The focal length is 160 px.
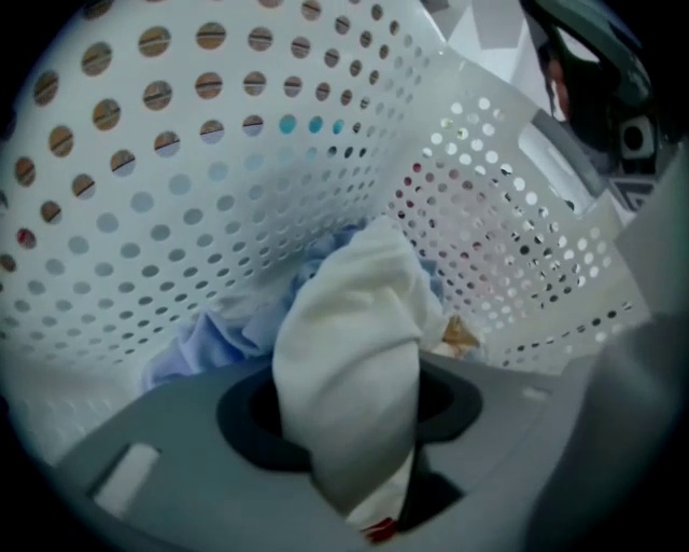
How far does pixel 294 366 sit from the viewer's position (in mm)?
78

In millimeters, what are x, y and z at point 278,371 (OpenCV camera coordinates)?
(-36, 55, 76)

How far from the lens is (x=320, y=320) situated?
0.088 meters

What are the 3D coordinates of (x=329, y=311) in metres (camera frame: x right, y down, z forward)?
(-0.009, 0.023, 0.089)

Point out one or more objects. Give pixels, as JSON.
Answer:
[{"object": "pale blue cloth", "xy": [198, 339]}]

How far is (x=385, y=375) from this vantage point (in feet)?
0.251

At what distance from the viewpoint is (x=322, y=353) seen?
81 mm

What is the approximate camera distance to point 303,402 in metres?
0.068

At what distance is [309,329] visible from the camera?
0.086 metres

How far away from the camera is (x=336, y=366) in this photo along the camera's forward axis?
0.251 feet

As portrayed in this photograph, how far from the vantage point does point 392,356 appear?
0.081 metres
